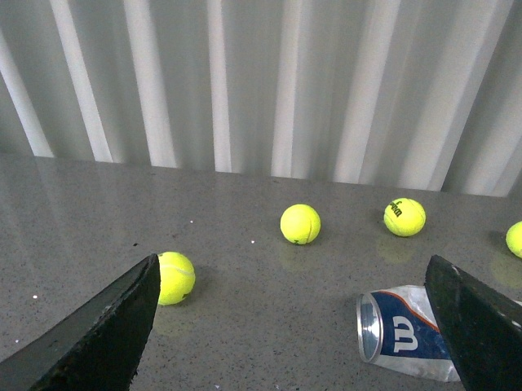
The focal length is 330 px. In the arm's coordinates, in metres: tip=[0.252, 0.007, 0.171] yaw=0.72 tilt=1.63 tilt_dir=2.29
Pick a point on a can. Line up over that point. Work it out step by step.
Can: at (400, 336)
Going straight down, the gripper lands: below the picture
Gap right in the picture: about 0.149 m
Gap up in the picture: about 0.168 m
Picture right, in the arm's axes = (cos(yaw), sin(yaw)) = (cos(0.72), sin(0.72)) = (0.752, 0.659)
Picture up, in the arm's axes = (-sin(yaw), cos(yaw)) = (-0.659, 0.752)
Move = gap right * picture right + gap up * picture up = 0.149 * (0.752, 0.659) + 0.168 * (-0.659, 0.752) = (0.001, 0.225) m
Target = tip + move = (0.252, 0.007) + (0.001, 0.225) = (0.253, 0.232) m
Distance to move = sqrt(0.001^2 + 0.225^2) = 0.225 m
Already lined up (within 0.02 m)? 0.225 >= 0.02, so no
